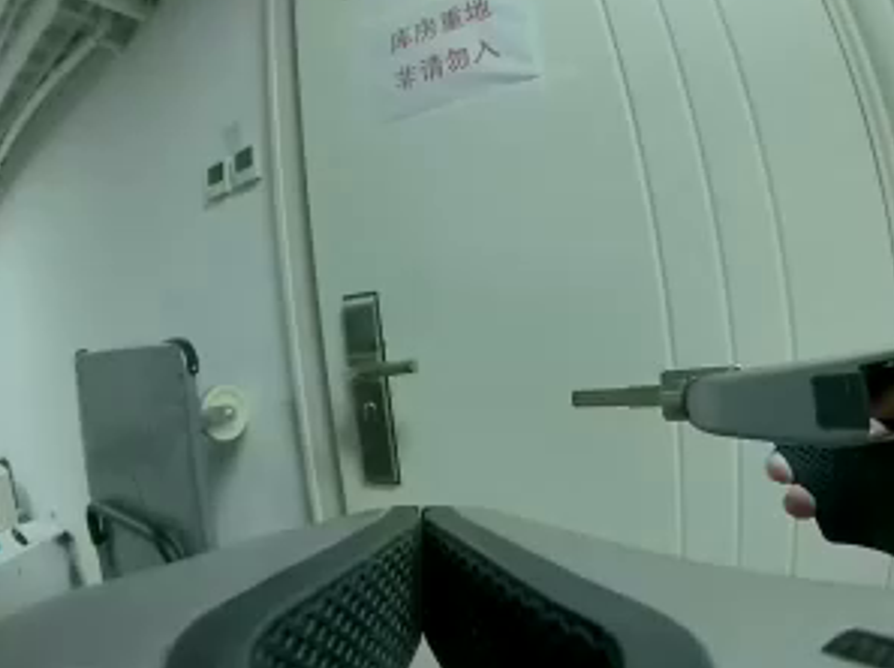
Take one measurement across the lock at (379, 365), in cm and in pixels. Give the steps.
True span ≈ 32.2 cm
Opposite edges: (368, 294), (397, 481)
Span in pixels = √((397 − 368)² + (481 − 294)²) = 189 px
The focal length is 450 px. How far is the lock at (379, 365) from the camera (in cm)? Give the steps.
Distance = focal length × true span / span in pixels = 450 × 32.2 / 189 = 76.7 cm
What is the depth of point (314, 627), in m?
0.066
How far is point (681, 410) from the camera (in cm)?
18.3
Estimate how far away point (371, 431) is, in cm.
75.5
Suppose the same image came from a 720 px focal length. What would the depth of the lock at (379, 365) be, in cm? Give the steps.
Distance = focal length × true span / span in pixels = 720 × 32.2 / 189 = 122.7 cm
